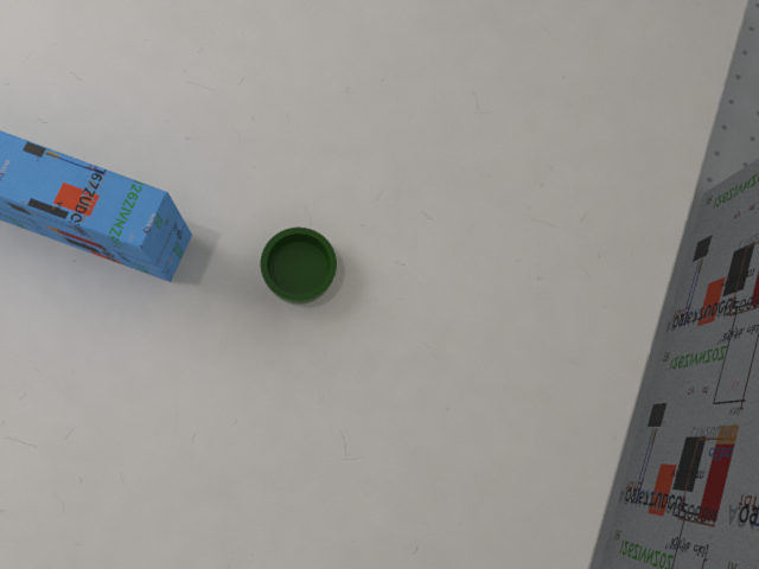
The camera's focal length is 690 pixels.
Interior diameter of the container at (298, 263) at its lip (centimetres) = 4cm
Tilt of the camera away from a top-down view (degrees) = 14 deg
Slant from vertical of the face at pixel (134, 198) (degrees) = 90 deg
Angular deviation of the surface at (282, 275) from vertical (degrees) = 90 deg
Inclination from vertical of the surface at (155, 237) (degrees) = 0 deg
